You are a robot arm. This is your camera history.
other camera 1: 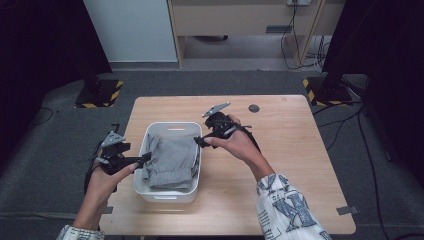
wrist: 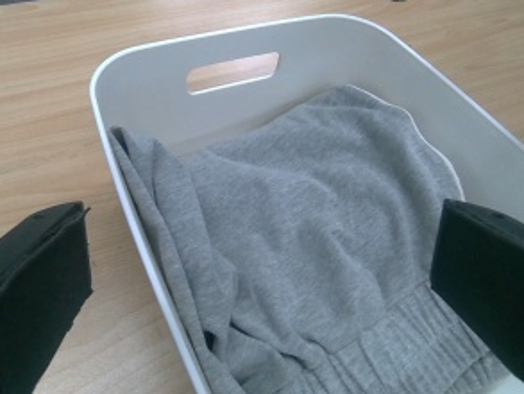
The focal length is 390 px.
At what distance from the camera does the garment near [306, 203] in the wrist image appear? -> about 246 mm
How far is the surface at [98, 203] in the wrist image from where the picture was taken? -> about 257 mm
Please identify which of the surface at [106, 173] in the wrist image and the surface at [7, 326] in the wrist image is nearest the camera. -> the surface at [7, 326] in the wrist image
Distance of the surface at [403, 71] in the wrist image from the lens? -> about 264 mm
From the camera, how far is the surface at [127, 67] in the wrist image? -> about 210 mm
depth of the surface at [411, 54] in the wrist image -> about 256 mm
